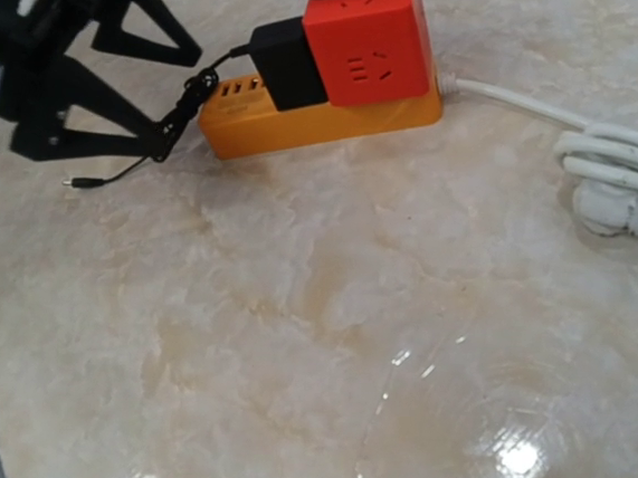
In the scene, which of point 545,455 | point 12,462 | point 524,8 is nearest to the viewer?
point 545,455

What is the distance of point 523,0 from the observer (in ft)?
1.292

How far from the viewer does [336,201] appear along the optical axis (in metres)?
0.333

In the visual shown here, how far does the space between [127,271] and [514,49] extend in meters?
0.296

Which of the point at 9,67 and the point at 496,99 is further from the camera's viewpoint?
the point at 496,99

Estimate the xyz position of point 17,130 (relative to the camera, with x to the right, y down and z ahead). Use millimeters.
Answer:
(-163, -59, 284)

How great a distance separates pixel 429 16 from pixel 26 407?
0.393m

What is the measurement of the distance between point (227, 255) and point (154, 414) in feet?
0.334

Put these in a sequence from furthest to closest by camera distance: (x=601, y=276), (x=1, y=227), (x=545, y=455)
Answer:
(x=1, y=227) > (x=601, y=276) > (x=545, y=455)

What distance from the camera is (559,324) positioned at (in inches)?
9.54

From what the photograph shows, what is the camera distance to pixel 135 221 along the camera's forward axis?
385mm

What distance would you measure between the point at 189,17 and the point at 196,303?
36.4 centimetres

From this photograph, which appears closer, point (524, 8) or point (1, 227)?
point (524, 8)

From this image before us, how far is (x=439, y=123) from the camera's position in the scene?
34.3 cm

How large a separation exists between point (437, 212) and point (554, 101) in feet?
0.348

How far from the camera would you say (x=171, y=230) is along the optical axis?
367 millimetres

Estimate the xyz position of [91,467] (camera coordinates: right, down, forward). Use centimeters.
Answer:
(-12.0, 12.1, 27.7)

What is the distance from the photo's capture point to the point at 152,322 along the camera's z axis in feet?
1.062

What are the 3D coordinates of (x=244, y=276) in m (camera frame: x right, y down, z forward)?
(-0.042, 0.021, 0.322)

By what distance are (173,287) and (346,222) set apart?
0.110 meters

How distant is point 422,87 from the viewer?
31.2 centimetres

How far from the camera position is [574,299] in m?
0.246

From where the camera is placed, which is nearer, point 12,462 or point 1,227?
point 12,462
